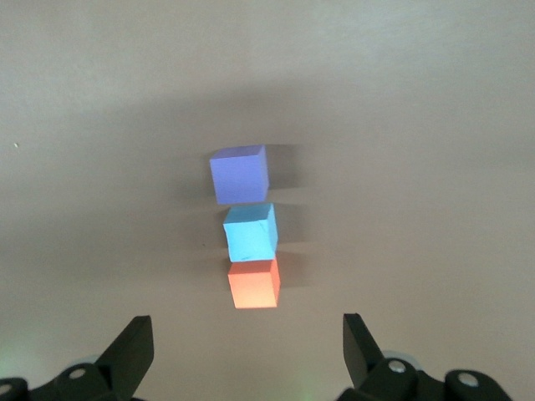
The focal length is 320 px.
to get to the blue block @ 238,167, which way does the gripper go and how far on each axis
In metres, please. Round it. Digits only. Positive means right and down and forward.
-0.02, -0.07, 0.24
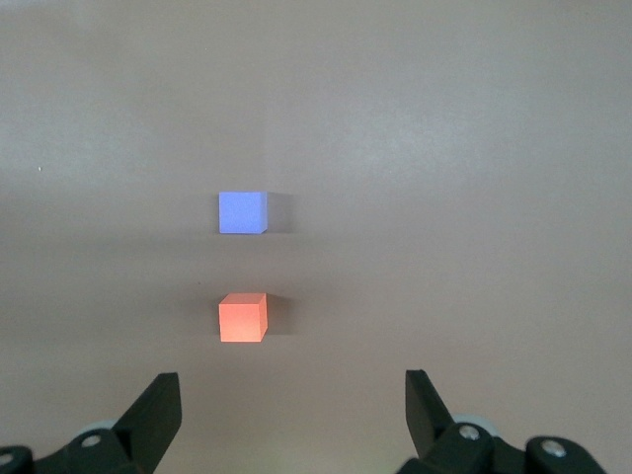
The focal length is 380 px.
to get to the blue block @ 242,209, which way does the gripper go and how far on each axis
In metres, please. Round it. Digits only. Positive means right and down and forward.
-0.09, -0.06, 0.40
